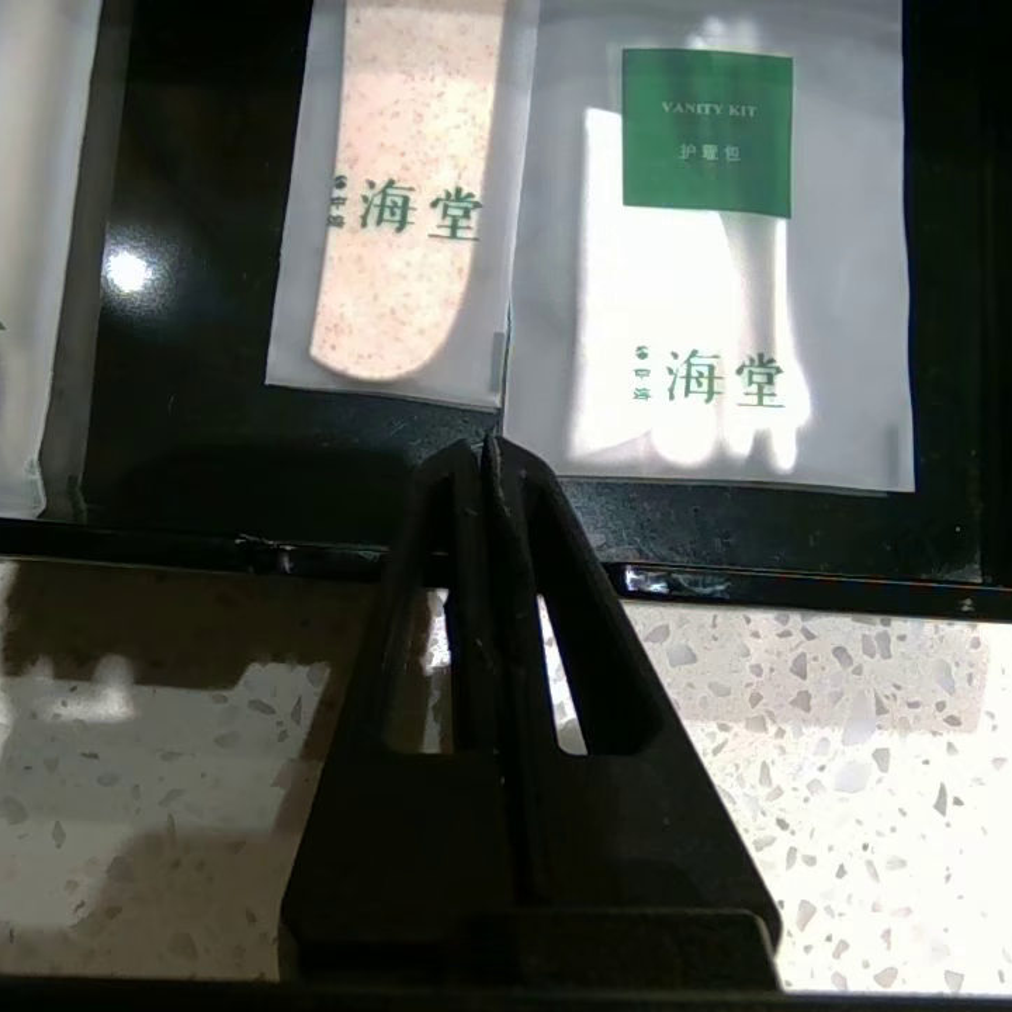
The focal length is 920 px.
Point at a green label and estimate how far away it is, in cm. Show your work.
Position in the image: (706, 96)
Edges: (623, 131), (790, 134)
Size in pixels = sqrt((790 - 623)^2 + (134 - 131)^2) = 167 px
Actual size ≈ 3.2 cm
Distance from the camera = focal length * actual size / size in pixels = 920 * 3.2 / 167 = 17.6 cm
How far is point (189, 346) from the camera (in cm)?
17.1
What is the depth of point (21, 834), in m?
0.170
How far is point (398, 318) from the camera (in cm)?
17.0
